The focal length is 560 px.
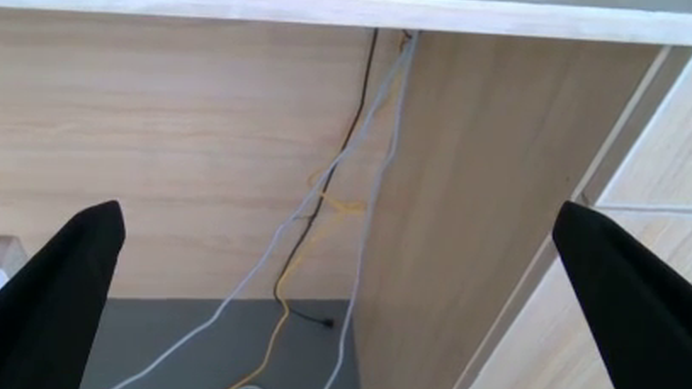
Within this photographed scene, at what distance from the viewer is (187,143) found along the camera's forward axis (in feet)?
3.264

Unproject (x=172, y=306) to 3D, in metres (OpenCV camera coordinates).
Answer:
(-0.399, 0.261, 1.291)

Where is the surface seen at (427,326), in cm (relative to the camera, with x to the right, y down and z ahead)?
(11.2, 18.2, 77.9)

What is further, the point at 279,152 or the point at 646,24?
the point at 279,152

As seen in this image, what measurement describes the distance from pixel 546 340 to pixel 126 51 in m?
0.708

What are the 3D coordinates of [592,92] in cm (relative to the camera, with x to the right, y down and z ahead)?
(18.0, -7.3, 44.1)

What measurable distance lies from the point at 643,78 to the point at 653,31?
0.081 m

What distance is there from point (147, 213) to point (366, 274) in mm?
460

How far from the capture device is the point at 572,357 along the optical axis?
576 mm

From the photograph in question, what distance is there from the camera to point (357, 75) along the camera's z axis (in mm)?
929

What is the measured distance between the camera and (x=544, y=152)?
0.504 metres

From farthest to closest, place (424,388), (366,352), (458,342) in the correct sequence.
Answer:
(366,352) → (424,388) → (458,342)

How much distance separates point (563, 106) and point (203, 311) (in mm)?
1011

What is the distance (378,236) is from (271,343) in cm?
37.3

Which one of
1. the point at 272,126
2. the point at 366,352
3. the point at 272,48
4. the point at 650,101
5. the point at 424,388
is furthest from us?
the point at 366,352

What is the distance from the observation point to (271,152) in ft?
3.358

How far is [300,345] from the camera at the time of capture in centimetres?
125.5

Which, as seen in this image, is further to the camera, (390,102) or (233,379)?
(233,379)

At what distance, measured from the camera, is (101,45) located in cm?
85.8

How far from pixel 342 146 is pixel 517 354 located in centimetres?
53.7

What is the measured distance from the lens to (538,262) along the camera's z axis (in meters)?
0.501

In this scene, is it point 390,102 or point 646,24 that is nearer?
point 646,24

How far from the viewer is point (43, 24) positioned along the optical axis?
0.830m
